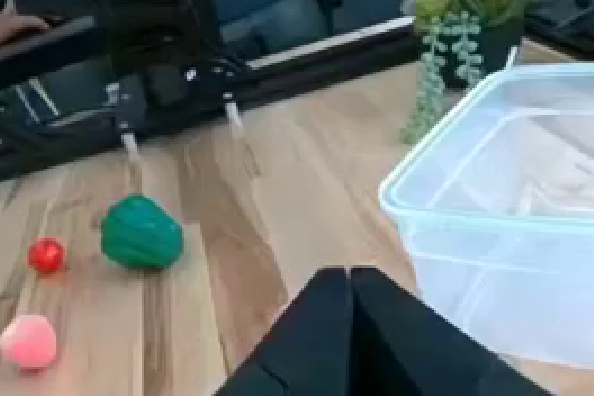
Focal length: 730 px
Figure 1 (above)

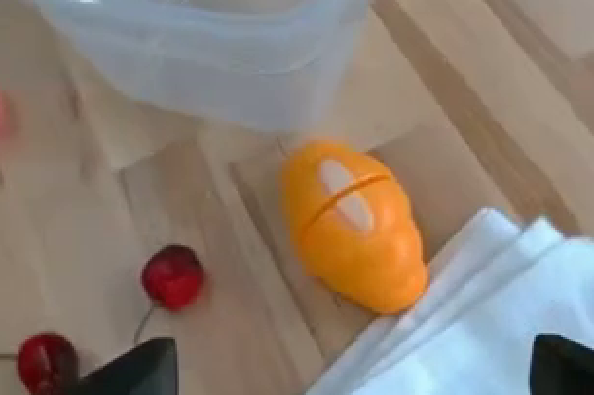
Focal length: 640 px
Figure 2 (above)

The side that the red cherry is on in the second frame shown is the left.
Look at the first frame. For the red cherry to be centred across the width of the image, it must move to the right.
